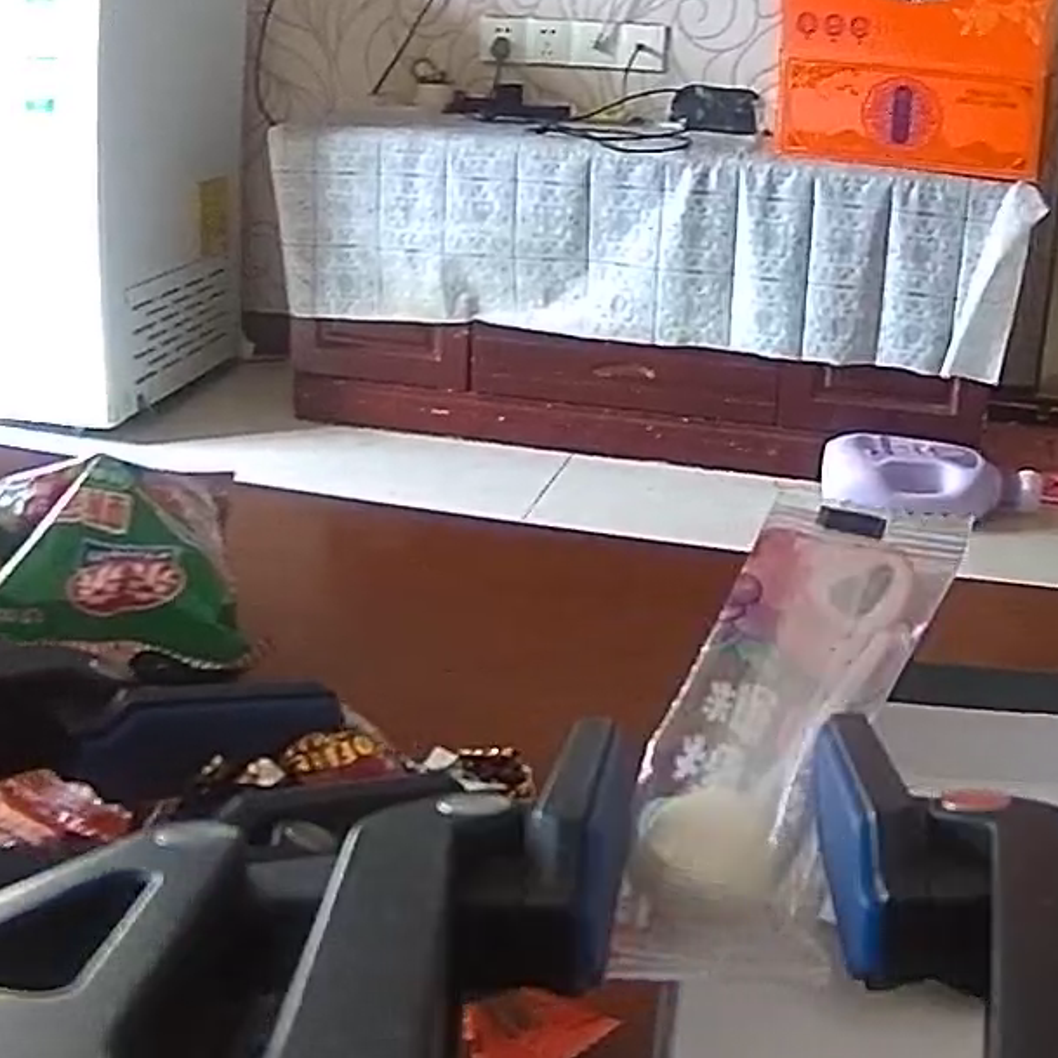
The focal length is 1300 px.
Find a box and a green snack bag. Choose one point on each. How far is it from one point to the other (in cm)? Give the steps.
Box: at (918, 35), depth ≈ 181.5 cm
Green snack bag: at (117, 568), depth ≈ 40.3 cm
Gap across the image ≈ 80.3 cm
Depth gap = 181.5 - 40.3 = 141.2 cm
Straight-line distance = sqrt(gap across the image^2 + depth gap^2) = sqrt(80.3^2 + 141.2^2) = 162.4 cm
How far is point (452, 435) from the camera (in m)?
2.17
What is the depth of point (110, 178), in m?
1.91
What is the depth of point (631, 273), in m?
2.01
